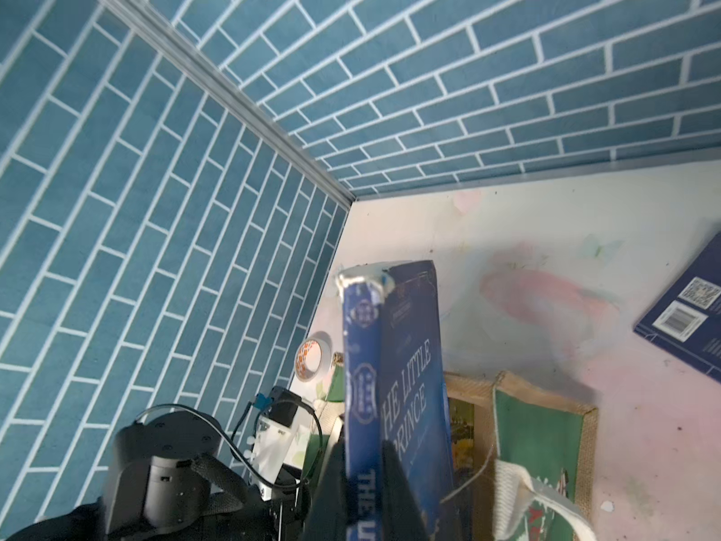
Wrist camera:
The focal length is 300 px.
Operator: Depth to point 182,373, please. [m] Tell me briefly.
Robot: Point 182,373 has a depth from the camera of 0.562m.
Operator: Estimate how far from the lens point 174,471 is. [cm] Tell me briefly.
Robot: Looking through the camera, point 174,471 is about 21.2cm away.
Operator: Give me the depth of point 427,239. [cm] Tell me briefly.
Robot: Point 427,239 lies at roughly 60.1cm from the camera.
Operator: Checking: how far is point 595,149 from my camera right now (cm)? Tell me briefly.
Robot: Relative to the camera, point 595,149 sits at a depth of 45.3cm.
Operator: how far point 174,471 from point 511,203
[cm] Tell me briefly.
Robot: Point 174,471 and point 511,203 sit about 55.4cm from each other.
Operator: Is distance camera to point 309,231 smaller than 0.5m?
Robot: No
